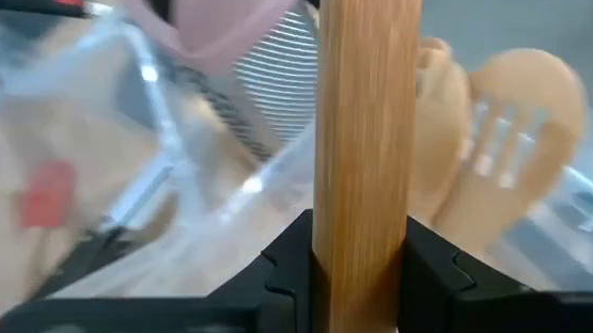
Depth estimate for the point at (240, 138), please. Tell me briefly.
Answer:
It's 11.8 inches away.
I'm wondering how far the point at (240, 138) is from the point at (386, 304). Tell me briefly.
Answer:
Looks like 9.4 inches.
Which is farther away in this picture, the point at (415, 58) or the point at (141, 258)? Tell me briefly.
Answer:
The point at (141, 258) is further.
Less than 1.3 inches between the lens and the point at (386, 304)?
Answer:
no
